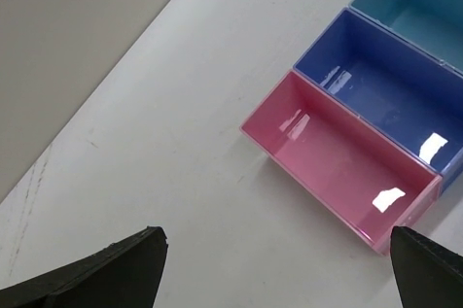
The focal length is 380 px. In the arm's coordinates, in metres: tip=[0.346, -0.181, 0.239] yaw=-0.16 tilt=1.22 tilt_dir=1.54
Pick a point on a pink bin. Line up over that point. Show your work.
Pink bin: pixel (368, 181)
Going straight down, the gripper lands at: (365, 279)
Error right in the picture: about 0.009 m
Error up in the picture: about 0.093 m
Picture right, in the arm's axes = (cos(yaw), sin(yaw)) = (cos(-0.16), sin(-0.16)) = (0.987, -0.159)
Picture up, in the arm's axes = (-sin(yaw), cos(yaw)) = (0.159, 0.987)
Move = error right * picture right + error up * picture up = 0.009 * (0.987, -0.159) + 0.093 * (0.159, 0.987) = (0.024, 0.090) m
Goal = tip + move = (0.346, -0.181) + (0.024, 0.090) = (0.370, -0.091) m
Distance to move = sqrt(0.024^2 + 0.090^2) = 0.093 m
Lined up already (within 0.02 m)? 0.093 >= 0.02, so no
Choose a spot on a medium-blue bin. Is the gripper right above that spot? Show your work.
Medium-blue bin: pixel (435, 111)
Going straight down, the gripper lands at: (365, 279)
Error right in the picture: about 0.079 m
Error up in the picture: about 0.153 m
Picture right, in the arm's axes = (cos(yaw), sin(yaw)) = (cos(-0.16), sin(-0.16)) = (0.987, -0.159)
Picture up, in the arm's axes = (-sin(yaw), cos(yaw)) = (0.159, 0.987)
Move = error right * picture right + error up * picture up = 0.079 * (0.987, -0.159) + 0.153 * (0.159, 0.987) = (0.102, 0.138) m
Goal = tip + move = (0.346, -0.181) + (0.102, 0.138) = (0.448, -0.043) m
Distance to move = sqrt(0.102^2 + 0.138^2) = 0.172 m
Lined up (within 0.02 m)? 0.172 >= 0.02, so no
